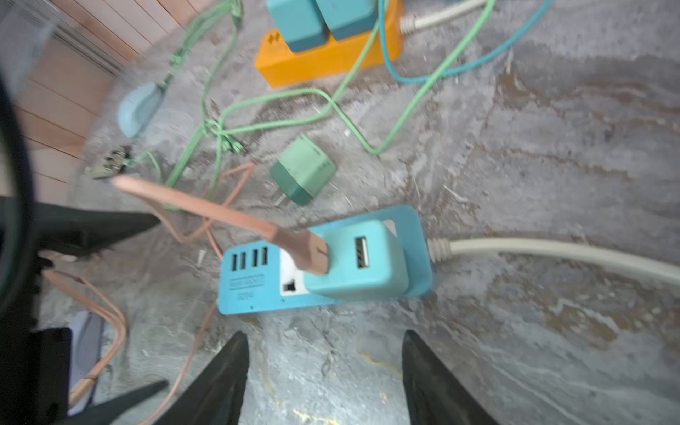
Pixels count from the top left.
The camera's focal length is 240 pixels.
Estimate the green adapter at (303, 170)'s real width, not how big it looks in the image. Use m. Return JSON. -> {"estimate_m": 0.045}
